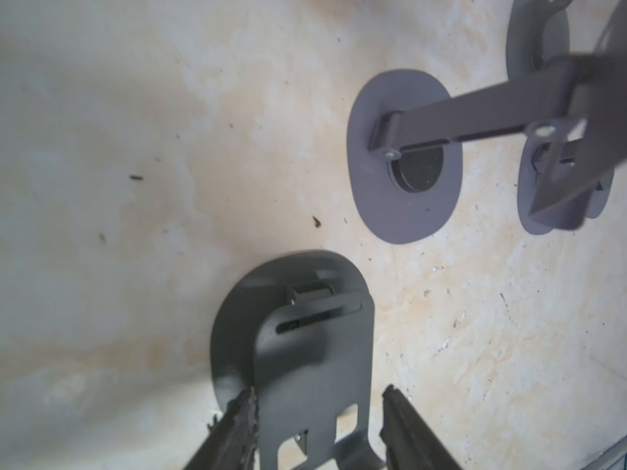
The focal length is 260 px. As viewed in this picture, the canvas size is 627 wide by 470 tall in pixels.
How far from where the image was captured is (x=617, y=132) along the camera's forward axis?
58 millimetres

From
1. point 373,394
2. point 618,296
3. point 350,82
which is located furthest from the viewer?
point 618,296

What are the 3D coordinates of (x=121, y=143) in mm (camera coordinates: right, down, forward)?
(-61, -27, 86)

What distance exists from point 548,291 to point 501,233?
0.335 ft

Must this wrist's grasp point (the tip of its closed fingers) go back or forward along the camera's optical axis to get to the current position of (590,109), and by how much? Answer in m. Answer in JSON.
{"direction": "back", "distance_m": 0.023}

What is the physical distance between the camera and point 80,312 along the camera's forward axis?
0.083 m

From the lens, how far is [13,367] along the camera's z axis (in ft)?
0.252

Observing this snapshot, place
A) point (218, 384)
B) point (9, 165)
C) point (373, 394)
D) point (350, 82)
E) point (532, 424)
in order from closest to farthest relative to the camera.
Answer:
1. point (9, 165)
2. point (218, 384)
3. point (350, 82)
4. point (373, 394)
5. point (532, 424)

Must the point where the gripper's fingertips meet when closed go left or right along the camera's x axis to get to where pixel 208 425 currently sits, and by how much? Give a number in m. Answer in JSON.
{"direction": "left", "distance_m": 0.041}

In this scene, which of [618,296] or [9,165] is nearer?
[9,165]

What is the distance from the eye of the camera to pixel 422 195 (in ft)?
0.493

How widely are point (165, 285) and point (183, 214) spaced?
2.5 centimetres

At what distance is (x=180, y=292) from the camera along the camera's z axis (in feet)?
0.315

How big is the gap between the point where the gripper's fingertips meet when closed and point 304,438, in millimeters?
26

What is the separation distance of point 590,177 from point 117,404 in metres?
0.153

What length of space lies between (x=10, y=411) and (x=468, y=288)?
0.225 m

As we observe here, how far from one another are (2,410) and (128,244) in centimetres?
5.7

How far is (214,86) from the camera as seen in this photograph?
0.319 feet

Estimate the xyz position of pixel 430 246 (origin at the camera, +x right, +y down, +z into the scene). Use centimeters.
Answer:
(7.1, 0.7, 15.9)

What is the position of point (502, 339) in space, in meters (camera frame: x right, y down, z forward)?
(0.153, 0.080, 0.209)

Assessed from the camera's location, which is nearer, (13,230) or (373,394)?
(13,230)

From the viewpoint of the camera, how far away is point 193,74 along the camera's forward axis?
94mm

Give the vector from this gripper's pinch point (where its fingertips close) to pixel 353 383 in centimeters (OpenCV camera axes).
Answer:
(1.8, 0.8, 2.5)

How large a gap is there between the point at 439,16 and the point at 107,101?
0.160 m

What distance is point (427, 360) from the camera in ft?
0.547

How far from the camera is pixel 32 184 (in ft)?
0.252
